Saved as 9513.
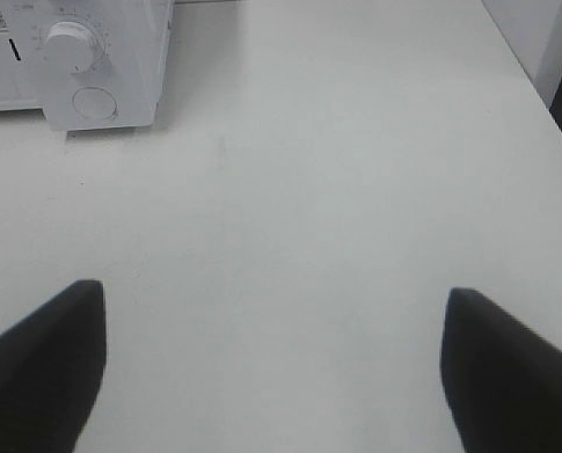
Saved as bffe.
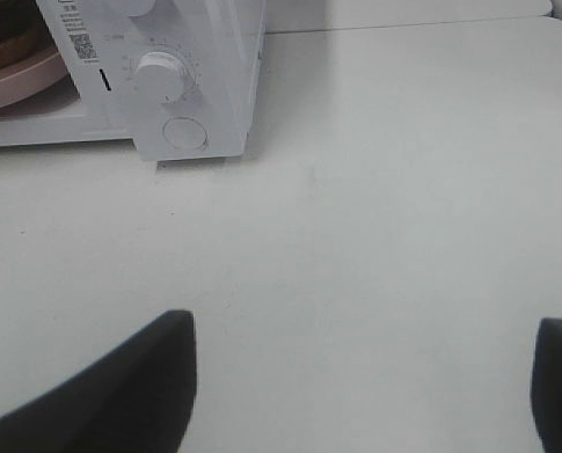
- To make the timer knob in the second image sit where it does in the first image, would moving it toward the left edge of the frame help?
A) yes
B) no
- A)
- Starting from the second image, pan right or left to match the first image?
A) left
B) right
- B)
